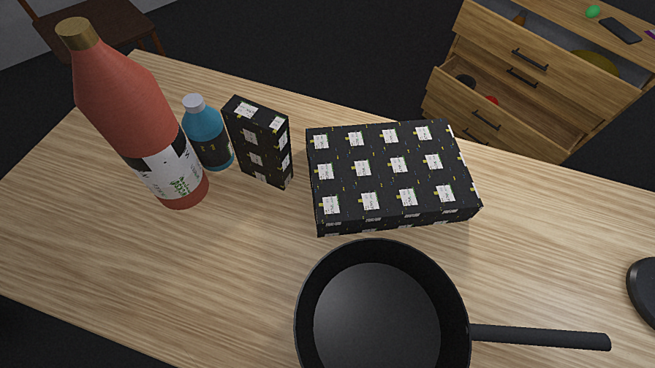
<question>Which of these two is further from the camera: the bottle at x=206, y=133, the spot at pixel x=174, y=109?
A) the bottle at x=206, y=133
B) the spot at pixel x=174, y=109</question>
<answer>B</answer>
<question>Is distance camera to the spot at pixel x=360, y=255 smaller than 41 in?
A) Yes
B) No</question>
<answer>A</answer>
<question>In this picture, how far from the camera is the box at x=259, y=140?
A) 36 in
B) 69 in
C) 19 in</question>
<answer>C</answer>
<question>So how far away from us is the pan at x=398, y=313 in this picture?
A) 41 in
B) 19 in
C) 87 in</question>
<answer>B</answer>
